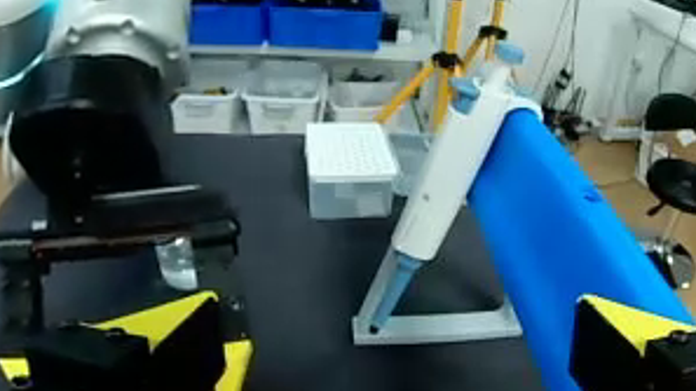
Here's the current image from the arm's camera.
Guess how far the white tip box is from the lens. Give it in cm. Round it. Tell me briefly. Approximately 58 cm.
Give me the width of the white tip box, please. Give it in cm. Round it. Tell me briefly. About 11 cm.
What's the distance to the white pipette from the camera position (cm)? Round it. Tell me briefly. It's about 29 cm away.
